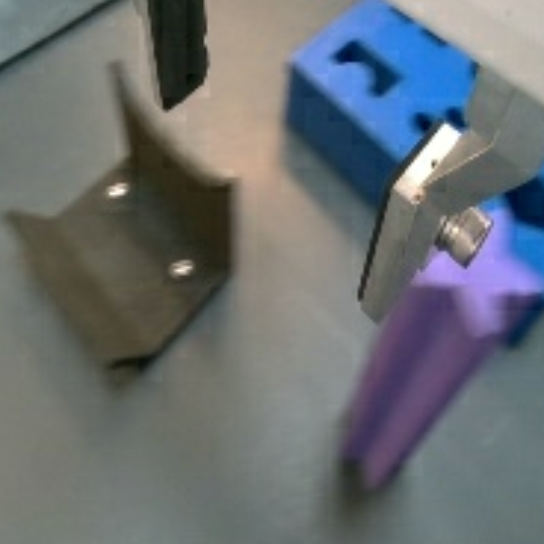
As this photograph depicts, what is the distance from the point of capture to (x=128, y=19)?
457mm

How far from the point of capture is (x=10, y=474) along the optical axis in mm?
266

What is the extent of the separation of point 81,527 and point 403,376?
0.620 feet

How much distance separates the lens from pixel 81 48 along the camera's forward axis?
0.43 meters

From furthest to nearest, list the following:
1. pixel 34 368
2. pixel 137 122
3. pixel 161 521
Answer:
pixel 137 122 > pixel 34 368 > pixel 161 521

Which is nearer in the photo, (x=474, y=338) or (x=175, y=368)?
(x=474, y=338)

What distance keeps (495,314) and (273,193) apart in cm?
23.2

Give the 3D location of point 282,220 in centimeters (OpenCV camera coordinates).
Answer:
(0.8, -3.0, 36.1)

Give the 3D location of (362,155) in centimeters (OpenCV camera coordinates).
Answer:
(6.9, -6.7, 35.6)

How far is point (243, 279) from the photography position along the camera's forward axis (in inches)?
13.23

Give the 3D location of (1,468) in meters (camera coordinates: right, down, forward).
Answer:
(-0.161, 0.088, 0.267)

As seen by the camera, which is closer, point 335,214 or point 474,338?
point 474,338

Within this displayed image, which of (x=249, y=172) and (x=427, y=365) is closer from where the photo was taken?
(x=427, y=365)

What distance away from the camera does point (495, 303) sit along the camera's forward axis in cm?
16.2

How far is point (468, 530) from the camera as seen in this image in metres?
0.28

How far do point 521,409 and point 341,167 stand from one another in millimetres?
184

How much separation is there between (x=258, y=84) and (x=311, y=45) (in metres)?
0.07

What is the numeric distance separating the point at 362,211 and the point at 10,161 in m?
0.29

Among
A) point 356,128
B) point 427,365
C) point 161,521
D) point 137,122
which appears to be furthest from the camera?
point 356,128

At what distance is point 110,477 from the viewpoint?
0.27 meters

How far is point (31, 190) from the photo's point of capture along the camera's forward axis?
356 mm

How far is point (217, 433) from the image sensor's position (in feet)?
0.94

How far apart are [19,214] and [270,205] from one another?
0.18 meters
